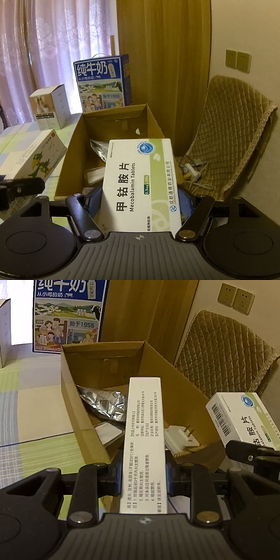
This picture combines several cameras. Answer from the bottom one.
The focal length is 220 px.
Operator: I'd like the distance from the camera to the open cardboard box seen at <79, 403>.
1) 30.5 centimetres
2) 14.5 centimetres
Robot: 1
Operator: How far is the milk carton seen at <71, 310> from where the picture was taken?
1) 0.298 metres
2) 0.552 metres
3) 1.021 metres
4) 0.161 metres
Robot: 2
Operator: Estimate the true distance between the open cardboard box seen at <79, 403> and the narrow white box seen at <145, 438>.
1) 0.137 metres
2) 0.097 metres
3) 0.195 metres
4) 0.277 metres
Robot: 3
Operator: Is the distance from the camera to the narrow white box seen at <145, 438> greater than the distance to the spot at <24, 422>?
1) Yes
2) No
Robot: 2
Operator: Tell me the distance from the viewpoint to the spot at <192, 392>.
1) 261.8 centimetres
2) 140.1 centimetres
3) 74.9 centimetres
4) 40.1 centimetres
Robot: 4
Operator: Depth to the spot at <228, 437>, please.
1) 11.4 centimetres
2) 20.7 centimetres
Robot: 2
